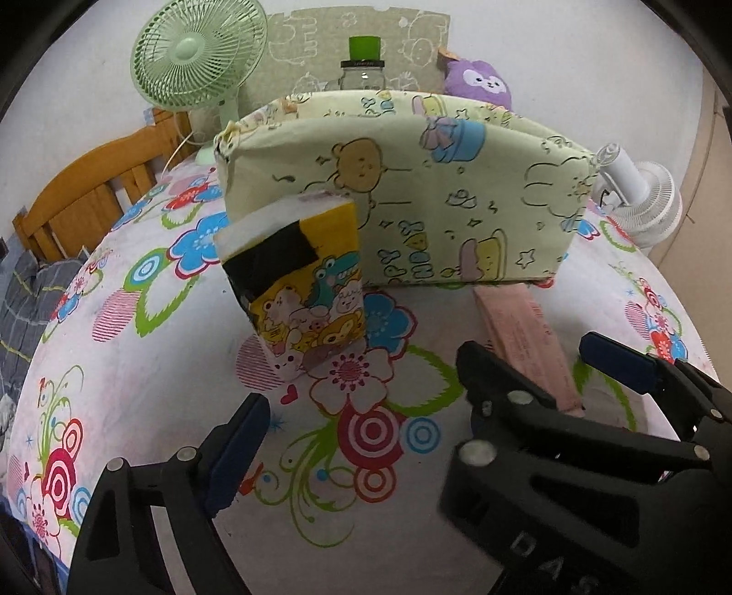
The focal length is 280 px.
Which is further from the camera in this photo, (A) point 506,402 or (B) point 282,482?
(B) point 282,482

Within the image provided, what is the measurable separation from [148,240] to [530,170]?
327 mm

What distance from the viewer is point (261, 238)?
3.18 inches

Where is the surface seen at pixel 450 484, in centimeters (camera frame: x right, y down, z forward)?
(1.7, 3.5, 5.1)

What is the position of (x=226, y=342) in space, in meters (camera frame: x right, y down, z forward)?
(-0.079, 0.012, 0.142)

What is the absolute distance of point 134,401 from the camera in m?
0.115

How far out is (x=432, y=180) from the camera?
0.352ft

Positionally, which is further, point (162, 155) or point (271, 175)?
point (162, 155)

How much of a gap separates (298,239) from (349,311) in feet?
0.149

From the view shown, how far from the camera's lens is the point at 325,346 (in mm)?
129

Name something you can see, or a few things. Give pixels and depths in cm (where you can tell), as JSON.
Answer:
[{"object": "pale yellow fabric storage box", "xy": [412, 192], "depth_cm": 11.2}, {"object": "wooden chair", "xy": [87, 192]}]

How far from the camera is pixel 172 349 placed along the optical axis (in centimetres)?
13.8

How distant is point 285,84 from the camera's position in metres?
0.403

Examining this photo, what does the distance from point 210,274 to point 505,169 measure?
7.63 inches

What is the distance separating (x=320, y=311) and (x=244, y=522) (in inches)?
3.78

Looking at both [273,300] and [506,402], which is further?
[273,300]

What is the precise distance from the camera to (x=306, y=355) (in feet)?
0.410

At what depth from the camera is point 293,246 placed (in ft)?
0.291
